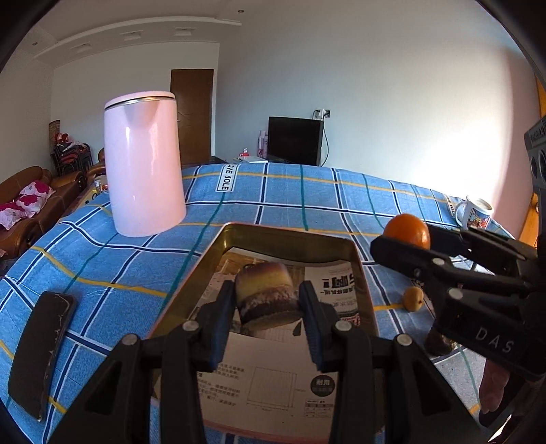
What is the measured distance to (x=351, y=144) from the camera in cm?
142.0

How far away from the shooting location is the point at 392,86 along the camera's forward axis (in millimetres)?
945

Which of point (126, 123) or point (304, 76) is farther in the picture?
point (304, 76)

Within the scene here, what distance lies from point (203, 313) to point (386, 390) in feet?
0.280

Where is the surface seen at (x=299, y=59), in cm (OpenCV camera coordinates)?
(32.1, -175.5, 154.7)

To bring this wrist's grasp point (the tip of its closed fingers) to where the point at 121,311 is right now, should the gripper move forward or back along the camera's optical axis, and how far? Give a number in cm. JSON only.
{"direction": "forward", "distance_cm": 2.6}

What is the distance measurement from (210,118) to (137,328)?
177.87 inches

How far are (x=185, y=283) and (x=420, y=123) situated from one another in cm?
145.0

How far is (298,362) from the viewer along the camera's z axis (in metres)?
0.140

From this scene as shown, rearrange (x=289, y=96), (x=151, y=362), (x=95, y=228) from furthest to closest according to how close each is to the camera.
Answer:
(x=289, y=96) → (x=95, y=228) → (x=151, y=362)

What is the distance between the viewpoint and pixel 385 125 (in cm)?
112.2

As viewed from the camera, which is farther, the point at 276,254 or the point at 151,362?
the point at 276,254

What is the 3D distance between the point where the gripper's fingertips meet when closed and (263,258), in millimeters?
119

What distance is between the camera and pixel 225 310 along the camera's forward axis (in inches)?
3.69

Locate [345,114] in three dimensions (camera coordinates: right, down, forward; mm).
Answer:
(619, -934, 1370)

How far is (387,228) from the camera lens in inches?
4.82

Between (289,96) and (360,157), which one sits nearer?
(360,157)

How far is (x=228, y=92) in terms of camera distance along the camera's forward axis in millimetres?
3038

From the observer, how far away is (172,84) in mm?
2968

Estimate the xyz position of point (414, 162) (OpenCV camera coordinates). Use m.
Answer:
(0.936, -0.452, 1.026)

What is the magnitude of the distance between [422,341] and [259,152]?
2480 millimetres

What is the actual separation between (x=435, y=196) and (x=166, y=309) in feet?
2.080

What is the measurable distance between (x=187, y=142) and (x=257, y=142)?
6.474 feet

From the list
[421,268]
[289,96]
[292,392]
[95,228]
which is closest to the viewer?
[421,268]

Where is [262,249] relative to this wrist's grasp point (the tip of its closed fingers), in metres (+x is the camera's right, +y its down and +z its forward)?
(-0.006, -0.015, 0.121)

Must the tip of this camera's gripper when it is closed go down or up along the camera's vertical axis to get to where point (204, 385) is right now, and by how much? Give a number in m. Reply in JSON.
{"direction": "down", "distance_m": 0.074}

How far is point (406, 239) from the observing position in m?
0.106
